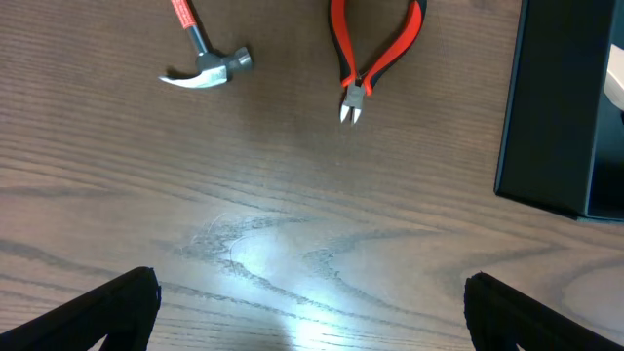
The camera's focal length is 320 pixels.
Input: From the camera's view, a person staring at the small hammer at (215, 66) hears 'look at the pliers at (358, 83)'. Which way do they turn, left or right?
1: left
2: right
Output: 2
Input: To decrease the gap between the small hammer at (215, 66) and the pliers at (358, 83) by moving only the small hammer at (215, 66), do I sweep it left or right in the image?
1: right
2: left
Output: 1
